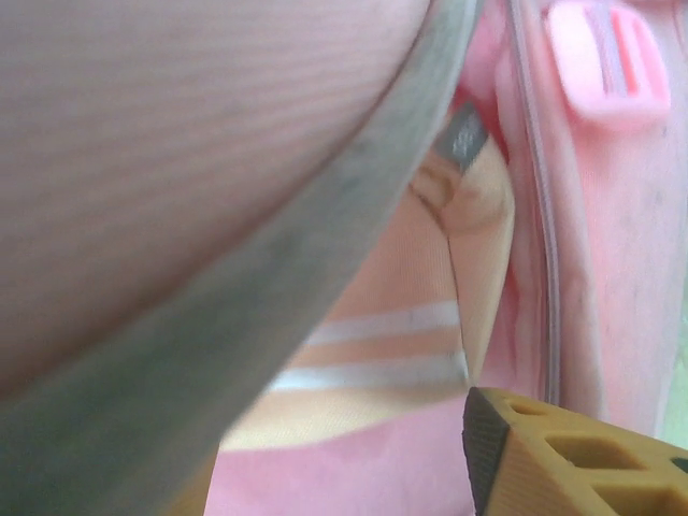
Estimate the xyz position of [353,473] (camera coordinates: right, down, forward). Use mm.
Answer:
(2, 71, 137)

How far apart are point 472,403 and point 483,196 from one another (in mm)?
56

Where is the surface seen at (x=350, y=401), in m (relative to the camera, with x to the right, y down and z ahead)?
(0.001, 0.043, 0.125)

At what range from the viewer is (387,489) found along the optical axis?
0.135 meters

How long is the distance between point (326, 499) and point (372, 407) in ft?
0.136

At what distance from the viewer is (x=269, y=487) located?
0.140m

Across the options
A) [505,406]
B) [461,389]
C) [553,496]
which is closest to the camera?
[553,496]

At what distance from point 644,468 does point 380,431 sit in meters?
0.085

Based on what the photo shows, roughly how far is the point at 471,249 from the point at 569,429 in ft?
0.186

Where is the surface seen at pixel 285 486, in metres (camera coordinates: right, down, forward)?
(-0.020, 0.077, 0.139)

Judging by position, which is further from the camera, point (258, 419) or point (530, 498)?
point (258, 419)

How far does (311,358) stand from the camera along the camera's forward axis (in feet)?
0.424

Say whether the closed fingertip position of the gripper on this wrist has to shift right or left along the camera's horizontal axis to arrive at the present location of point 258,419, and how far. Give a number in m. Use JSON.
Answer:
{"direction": "left", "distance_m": 0.028}

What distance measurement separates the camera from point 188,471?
0.077 m

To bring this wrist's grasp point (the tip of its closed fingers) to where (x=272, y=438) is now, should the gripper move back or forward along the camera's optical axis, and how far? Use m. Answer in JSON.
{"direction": "forward", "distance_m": 0.037}

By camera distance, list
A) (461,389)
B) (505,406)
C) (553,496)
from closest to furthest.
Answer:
1. (553,496)
2. (505,406)
3. (461,389)

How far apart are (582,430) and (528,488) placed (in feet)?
0.050

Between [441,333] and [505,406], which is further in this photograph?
[441,333]

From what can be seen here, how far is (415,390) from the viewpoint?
0.119 meters

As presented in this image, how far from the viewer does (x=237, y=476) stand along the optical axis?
141 mm

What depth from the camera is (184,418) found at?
0.080 m

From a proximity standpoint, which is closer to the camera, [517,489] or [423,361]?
[517,489]

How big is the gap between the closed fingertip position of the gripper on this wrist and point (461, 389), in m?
0.037

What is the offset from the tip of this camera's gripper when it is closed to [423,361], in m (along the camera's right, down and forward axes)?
(0.021, -0.006, 0.025)

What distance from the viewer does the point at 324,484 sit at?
138mm

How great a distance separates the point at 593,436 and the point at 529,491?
0.053 ft

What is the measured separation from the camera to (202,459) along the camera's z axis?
0.277 feet
